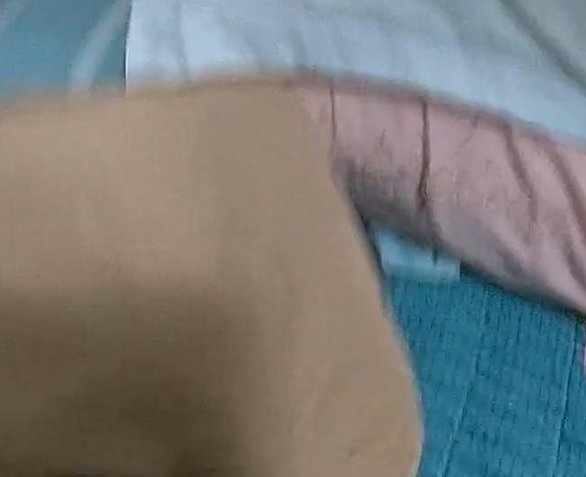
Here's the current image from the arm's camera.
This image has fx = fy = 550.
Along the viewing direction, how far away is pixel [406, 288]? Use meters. 0.346 meters
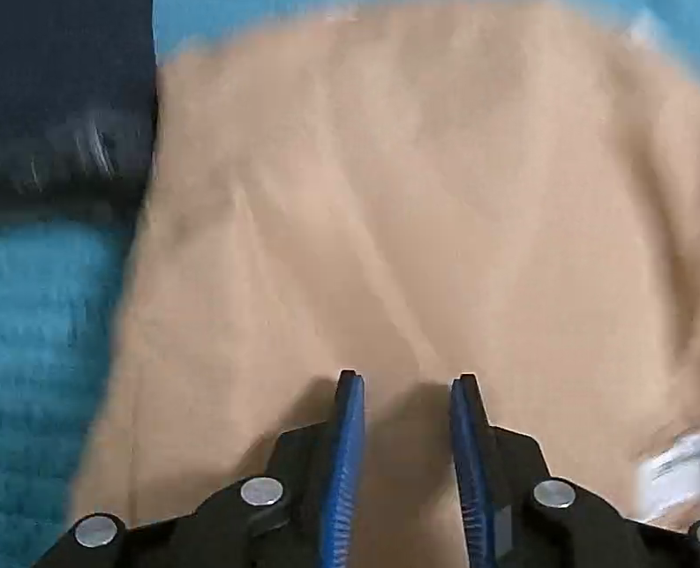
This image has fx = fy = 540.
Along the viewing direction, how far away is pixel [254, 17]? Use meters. 0.321 meters
